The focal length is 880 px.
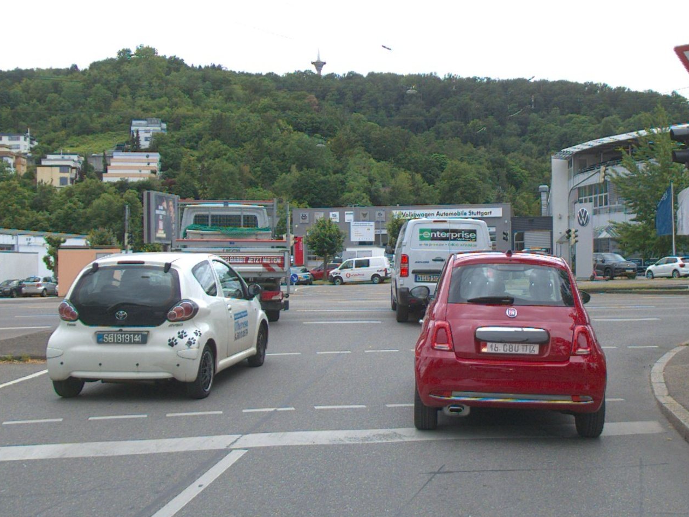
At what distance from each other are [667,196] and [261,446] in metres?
69.5

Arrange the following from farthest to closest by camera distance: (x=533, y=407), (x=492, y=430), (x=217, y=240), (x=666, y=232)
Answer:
1. (x=666, y=232)
2. (x=217, y=240)
3. (x=492, y=430)
4. (x=533, y=407)

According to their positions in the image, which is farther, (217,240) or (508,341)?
(217,240)

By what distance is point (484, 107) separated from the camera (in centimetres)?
3173

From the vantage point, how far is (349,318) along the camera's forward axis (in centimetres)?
1874

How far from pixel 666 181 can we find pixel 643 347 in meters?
66.0

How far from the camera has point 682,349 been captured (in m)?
13.2

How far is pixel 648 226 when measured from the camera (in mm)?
73581

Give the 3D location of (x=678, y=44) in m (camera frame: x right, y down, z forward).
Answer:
(4.42, -2.70, 11.40)

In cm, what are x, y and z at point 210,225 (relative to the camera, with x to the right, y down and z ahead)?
(-276, -65, 1838)

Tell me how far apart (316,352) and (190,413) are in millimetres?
4546

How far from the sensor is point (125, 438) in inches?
285

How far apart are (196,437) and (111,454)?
2.45 feet

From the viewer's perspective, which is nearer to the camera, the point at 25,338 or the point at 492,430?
the point at 492,430

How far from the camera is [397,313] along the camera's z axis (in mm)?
19660

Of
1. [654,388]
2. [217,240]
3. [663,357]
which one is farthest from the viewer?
[217,240]

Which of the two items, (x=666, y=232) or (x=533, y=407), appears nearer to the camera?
(x=533, y=407)

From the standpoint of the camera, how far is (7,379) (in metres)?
10.9

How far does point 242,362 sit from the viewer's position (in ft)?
34.2

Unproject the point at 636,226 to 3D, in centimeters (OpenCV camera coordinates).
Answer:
(2489, -255, 7380)

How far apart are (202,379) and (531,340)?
3.57m

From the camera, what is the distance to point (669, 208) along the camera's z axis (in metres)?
70.7

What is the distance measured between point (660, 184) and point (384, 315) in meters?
59.1
